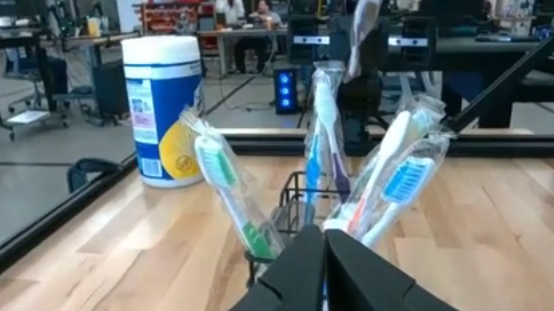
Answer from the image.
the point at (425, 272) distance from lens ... 43.2 cm
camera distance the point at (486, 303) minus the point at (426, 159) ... 15.0 cm
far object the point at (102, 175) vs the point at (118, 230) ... the point at (102, 175)
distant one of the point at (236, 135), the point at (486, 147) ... the point at (236, 135)
